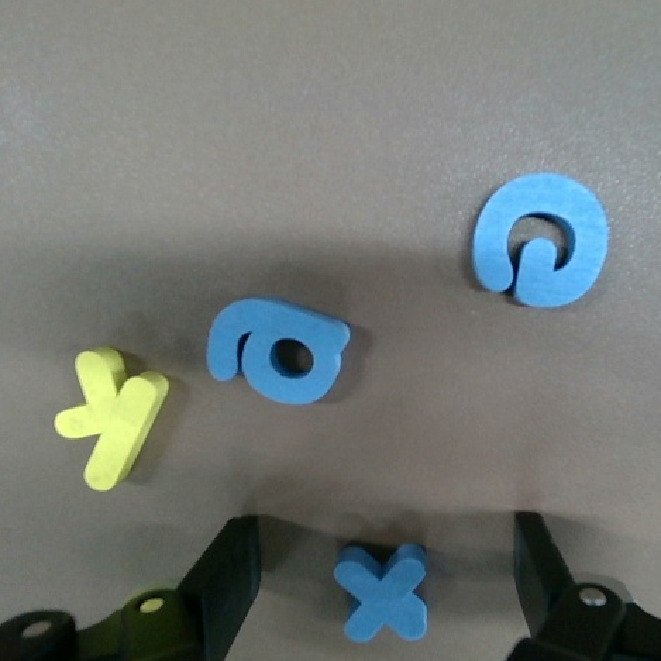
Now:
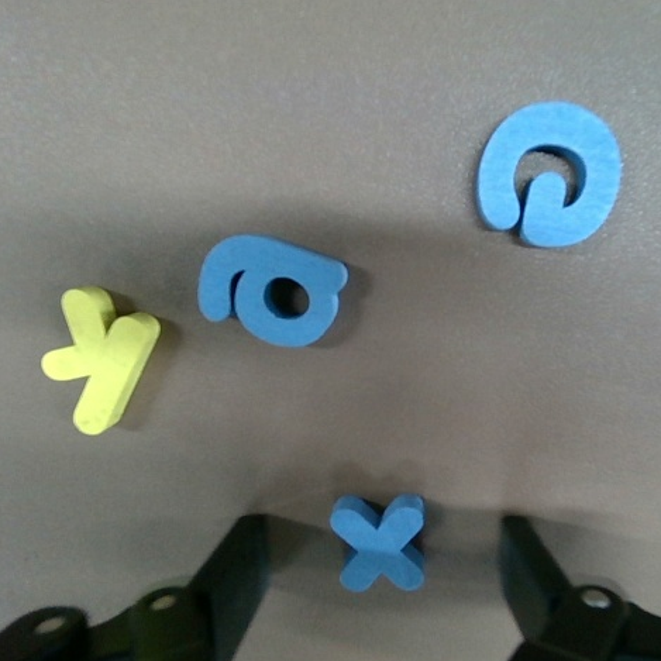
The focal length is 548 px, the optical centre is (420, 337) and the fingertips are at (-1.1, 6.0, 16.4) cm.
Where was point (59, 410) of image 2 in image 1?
[70, 466]
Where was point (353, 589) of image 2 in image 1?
[356, 640]
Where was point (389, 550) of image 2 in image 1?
[393, 600]
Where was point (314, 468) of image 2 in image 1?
[318, 519]
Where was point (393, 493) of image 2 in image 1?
[396, 543]
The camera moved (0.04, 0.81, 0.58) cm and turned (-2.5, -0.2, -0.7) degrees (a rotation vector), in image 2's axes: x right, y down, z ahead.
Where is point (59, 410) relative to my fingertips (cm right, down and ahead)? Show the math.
Match in image 1: (70, 466)
Lens distortion: small
Without the rotation = (70, 466) rotated by (2.5, 0.2, 0.7) degrees = (74, 437)
Disparity in y = 437 - 410 = 27 px
Pixels from centre = 437 - 337 = 100 px
Depth = (focal length × move down - pixels from centre × move ahead) / disparity = (548 × 0.81 - 100 × 0.58) / 27 = (443.88 - 58) / 27 = 385.88 / 27 = 14.3 cm
Right of the camera = (x - centre x) × depth / focal length = (59 - 420) × 14.3 / 548 = -9.4 cm
Down from the camera = (y - centre y) × depth / focal length = (410 - 337) × 14.3 / 548 = 1.9 cm
From the fingertips = (right, down, depth) - fingertips = (-9.4, 1.9, 14.3) - (-1.1, 6.0, 16.4) = (-8.3, -4.1, -2.1) cm
Would the fingertips close on that exact spot? no
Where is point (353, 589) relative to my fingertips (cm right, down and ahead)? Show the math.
Match in image 1: (356, 640)
Lens distortion: small
Without the rotation = (356, 640) rotated by (2.5, 0.2, 0.7) degrees = (356, 609)
Disparity in y = 609 - 589 = 20 px
Pixels from centre = 609 - 337 = 272 px
Depth = (focal length × move down - pixels from centre × move ahead) / disparity = (548 × 0.81 - 272 × 0.58) / 20 = (443.88 - 157.76) / 20 = 286.12 / 20 = 14.3 cm
Right of the camera = (x - centre x) × depth / focal length = (353 - 420) × 14.3 / 548 = -1.7 cm
Down from the camera = (y - centre y) × depth / focal length = (589 - 337) × 14.3 / 548 = 6.6 cm
From the fingertips = (right, down, depth) - fingertips = (-1.7, 6.6, 14.3) - (-1.1, 6.0, 16.4) = (-0.6, 0.6, -2.1) cm
Would the fingertips close on that exact spot? yes
